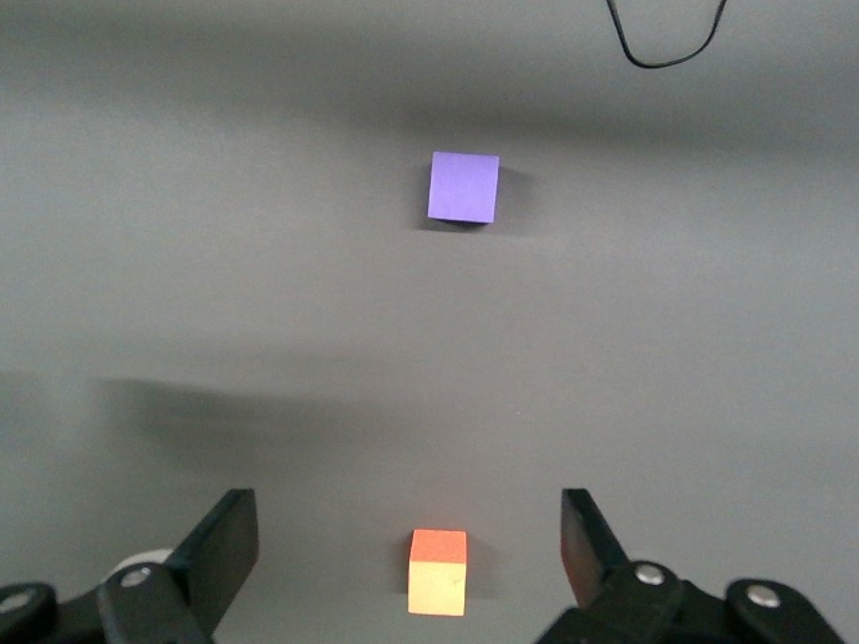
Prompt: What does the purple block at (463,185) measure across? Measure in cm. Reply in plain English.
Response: The true width of the purple block at (463,185) is 6.4 cm.

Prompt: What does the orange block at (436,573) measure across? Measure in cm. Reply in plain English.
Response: The true width of the orange block at (436,573) is 6.2 cm.

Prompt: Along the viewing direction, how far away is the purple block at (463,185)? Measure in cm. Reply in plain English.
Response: Relative to the camera, the purple block at (463,185) sits at a depth of 47.6 cm.

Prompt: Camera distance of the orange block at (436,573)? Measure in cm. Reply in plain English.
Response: From the viewpoint of this photo, the orange block at (436,573) is 54.2 cm away.

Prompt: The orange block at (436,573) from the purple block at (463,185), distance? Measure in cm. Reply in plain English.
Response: The distance from the orange block at (436,573) to the purple block at (463,185) is 39.5 cm.

